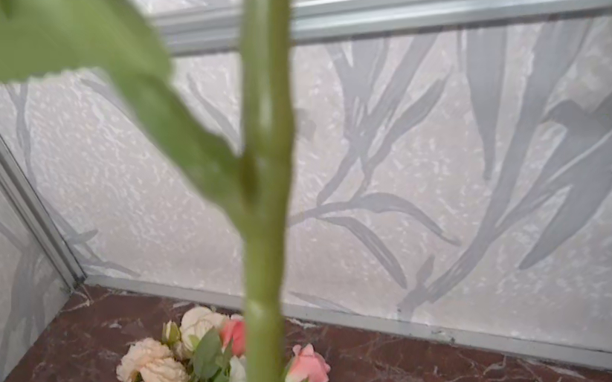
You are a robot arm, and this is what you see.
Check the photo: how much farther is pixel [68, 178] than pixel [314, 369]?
0.171 m
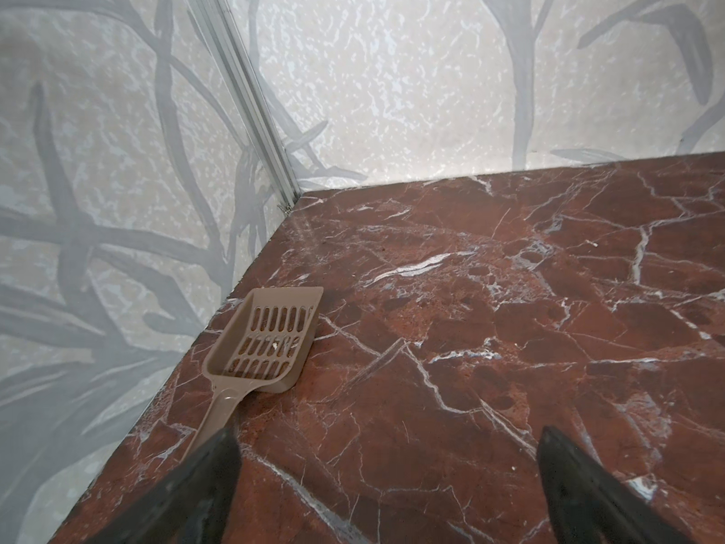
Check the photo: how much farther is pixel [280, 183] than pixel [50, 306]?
0.264 m
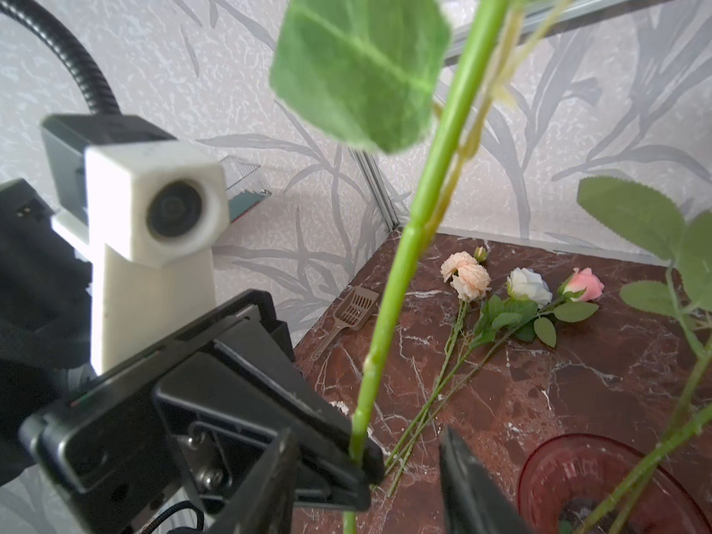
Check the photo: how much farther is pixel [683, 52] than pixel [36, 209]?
0.210 m
